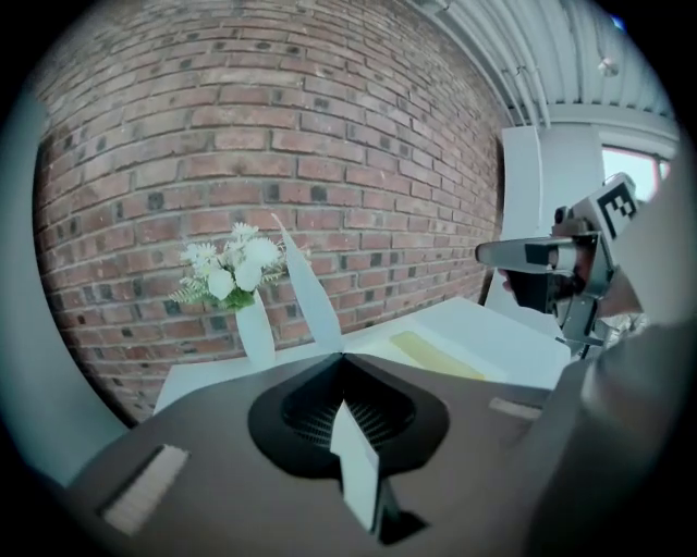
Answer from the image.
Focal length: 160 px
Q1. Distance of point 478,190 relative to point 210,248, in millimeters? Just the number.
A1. 1162

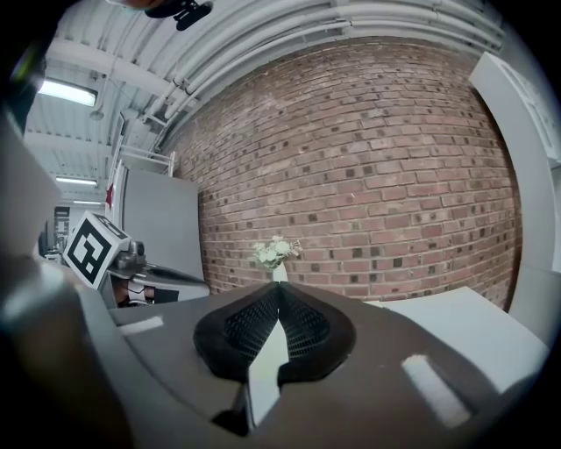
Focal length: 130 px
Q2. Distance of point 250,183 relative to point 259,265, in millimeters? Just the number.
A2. 471

